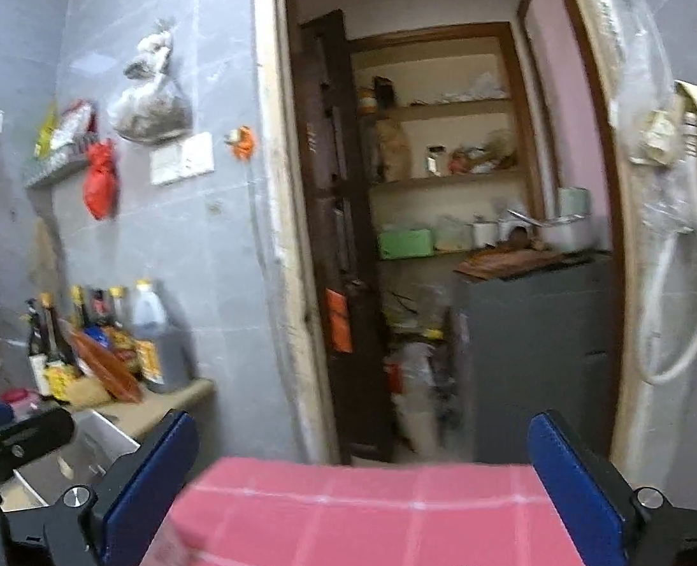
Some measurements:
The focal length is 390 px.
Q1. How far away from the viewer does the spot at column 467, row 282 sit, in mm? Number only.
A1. 1085

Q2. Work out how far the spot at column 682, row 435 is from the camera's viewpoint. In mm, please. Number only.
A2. 574

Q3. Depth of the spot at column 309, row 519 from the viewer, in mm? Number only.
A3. 355

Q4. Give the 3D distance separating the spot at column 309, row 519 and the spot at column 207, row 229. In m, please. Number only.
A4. 0.636

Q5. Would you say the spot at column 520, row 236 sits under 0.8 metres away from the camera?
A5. No.

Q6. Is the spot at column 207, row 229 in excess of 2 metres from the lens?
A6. No.

